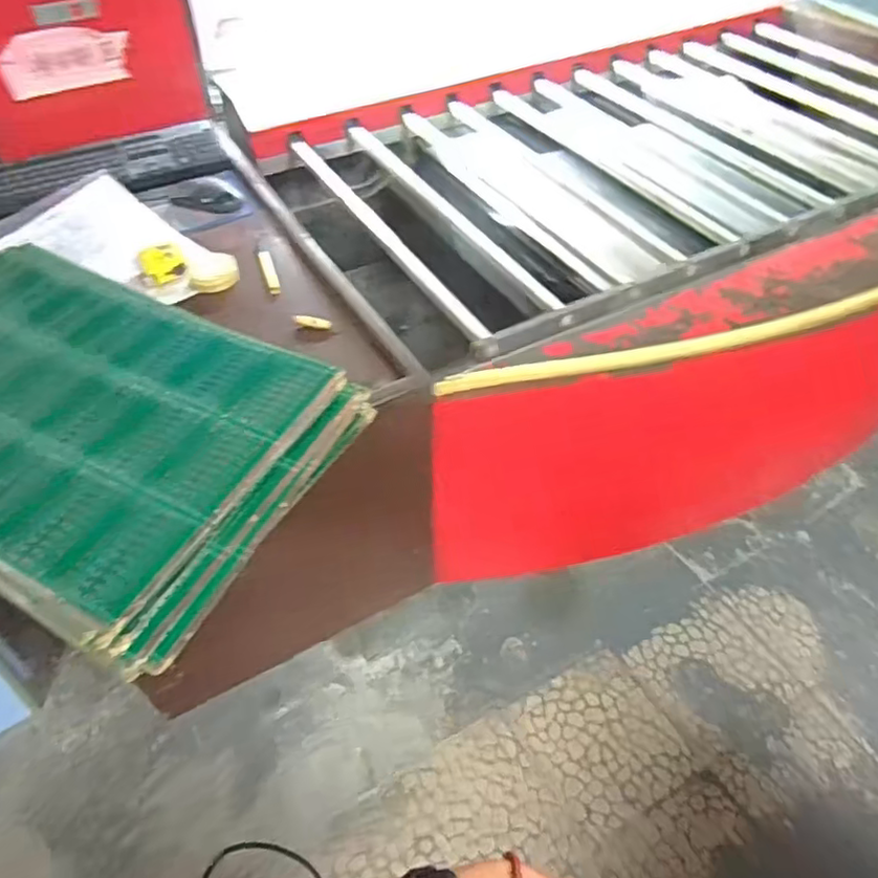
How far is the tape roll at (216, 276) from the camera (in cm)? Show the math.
Opposite edges: (186, 274), (240, 274)
True size ≈ 7.3 cm
Size in the image = 240 − 186 = 54 px
Focal length ≈ 670 px
Depth = focal length × true size / size in the image = 670 × 7.3 / 54 = 90.6 cm
